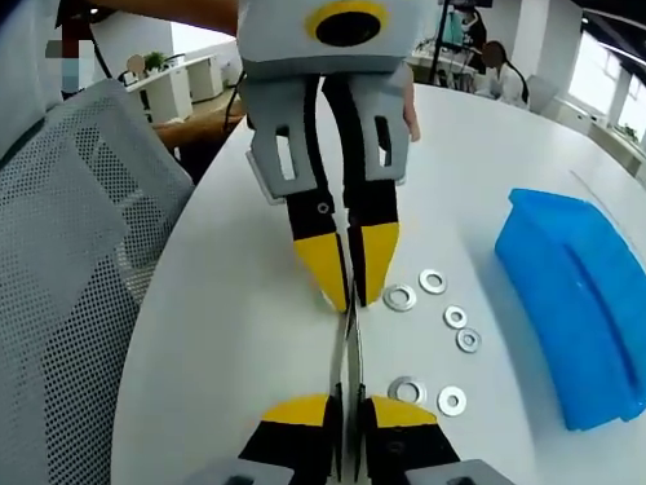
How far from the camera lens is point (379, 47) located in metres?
0.094

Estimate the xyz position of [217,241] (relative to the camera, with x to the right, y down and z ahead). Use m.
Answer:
(-0.079, -0.002, 0.195)

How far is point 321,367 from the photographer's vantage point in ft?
0.418

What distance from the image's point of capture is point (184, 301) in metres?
0.157

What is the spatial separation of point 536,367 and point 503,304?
0.162 feet

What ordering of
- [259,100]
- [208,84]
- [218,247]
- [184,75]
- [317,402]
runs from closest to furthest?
[317,402] < [259,100] < [218,247] < [184,75] < [208,84]

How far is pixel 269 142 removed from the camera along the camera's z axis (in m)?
0.120

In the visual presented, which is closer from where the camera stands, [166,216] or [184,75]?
[166,216]

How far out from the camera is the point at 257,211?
0.720 ft

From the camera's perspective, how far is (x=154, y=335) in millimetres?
139

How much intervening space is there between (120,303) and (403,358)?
0.240 metres

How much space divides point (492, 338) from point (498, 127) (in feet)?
1.560

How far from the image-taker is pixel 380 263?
13.8cm

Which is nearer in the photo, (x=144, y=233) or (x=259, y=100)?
(x=259, y=100)

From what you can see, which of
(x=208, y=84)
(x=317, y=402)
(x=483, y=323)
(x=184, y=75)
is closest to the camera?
(x=317, y=402)

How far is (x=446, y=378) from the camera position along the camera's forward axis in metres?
0.119

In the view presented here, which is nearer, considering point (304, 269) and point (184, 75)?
point (304, 269)

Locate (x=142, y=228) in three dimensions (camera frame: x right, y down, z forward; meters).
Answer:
(-0.177, -0.019, 0.226)

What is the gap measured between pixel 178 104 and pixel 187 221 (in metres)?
3.427

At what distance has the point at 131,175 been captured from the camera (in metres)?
0.207

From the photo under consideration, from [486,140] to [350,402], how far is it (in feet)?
1.384

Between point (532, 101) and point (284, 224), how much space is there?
246.9 cm

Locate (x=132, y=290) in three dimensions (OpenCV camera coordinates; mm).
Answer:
(-183, 39, 212)
